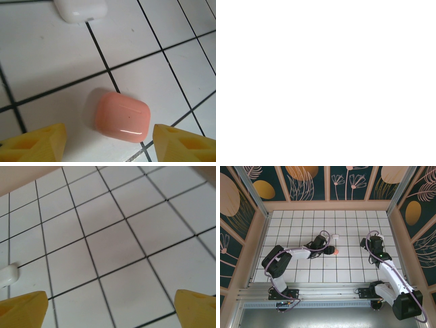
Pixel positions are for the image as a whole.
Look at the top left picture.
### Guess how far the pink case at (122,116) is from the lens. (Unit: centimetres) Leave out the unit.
12.9

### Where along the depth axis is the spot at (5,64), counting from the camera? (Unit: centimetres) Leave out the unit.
12.0

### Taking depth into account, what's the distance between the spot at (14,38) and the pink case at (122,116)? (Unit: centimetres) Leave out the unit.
12.8

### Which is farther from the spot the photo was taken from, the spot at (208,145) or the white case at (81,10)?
white case at (81,10)

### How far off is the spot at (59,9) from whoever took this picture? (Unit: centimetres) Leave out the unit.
14.4

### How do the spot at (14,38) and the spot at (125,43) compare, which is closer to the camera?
spot at (14,38)

